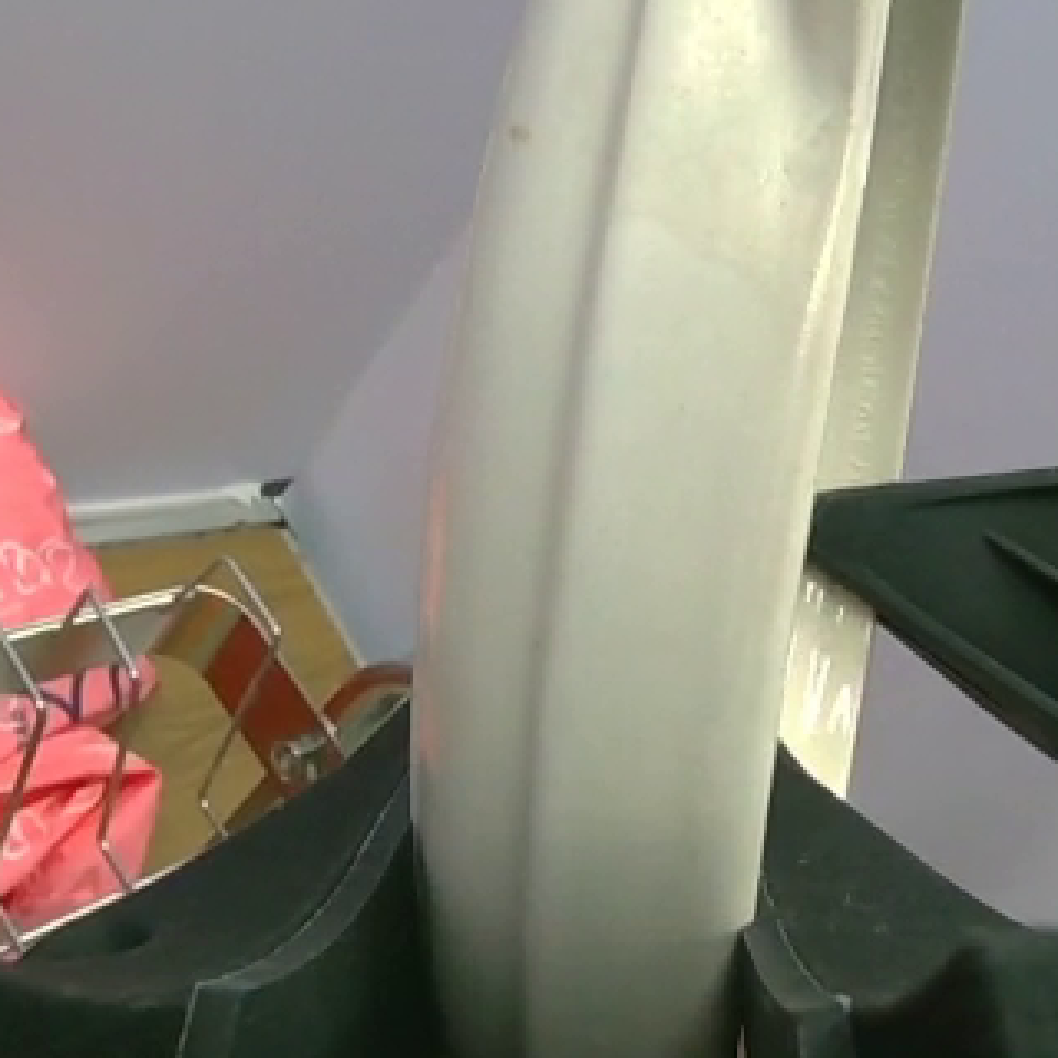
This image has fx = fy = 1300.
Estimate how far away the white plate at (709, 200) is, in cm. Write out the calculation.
Actual span ≈ 2.5 cm
Opposite edges: (438, 449), (807, 510)
Span in the image = √((807 - 438)² + (510 - 449)²) = 374 px
Distance = focal length × actual span / span in the image = 1300 × 2.5 / 374 = 8.7 cm
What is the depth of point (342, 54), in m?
0.647
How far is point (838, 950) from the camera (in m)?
0.072
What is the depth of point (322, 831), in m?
0.096
